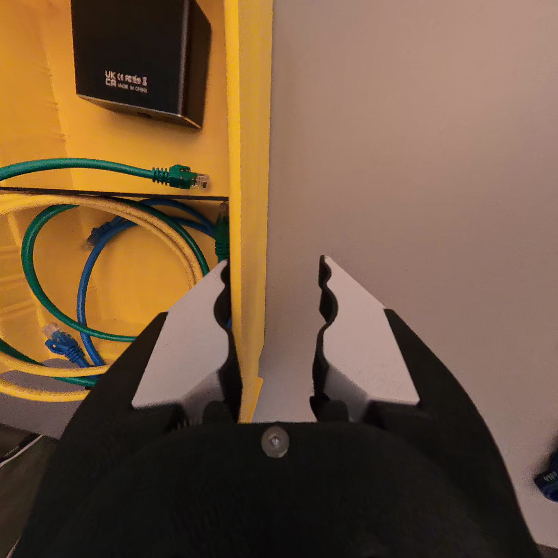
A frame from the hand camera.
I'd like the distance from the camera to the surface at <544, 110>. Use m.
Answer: 0.143 m.
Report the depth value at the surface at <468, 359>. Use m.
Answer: 0.198 m.
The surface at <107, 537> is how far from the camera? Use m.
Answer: 0.039 m.
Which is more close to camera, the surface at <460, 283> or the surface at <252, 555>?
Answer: The surface at <252, 555>.
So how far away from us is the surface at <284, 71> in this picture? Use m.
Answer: 0.162 m.
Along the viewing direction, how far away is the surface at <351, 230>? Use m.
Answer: 0.184 m.
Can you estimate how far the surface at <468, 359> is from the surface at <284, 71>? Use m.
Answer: 0.265 m.
